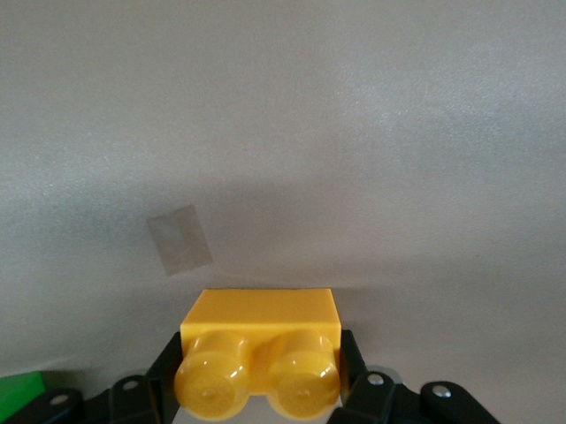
**Question:** I'm about to grab the yellow block at (258,331). How wide is it, in centimeters? Use a full sentence.
**Answer:** The yellow block at (258,331) is roughly 5.9 centimetres across.

**Question:** How distant is the green brick at (18,392) from the yellow block at (258,331), in centimeters? Use a full sentence.
**Answer:** The straight-line distance between the yellow block at (258,331) and the green brick at (18,392) is 12.7 centimetres.

**Question:** Tell me how far into the scene the green brick at (18,392) sits, measured from the camera. (Unit: centimeters) Use a full sentence.
**Answer:** From the viewpoint of this photo, the green brick at (18,392) is 16.3 centimetres away.

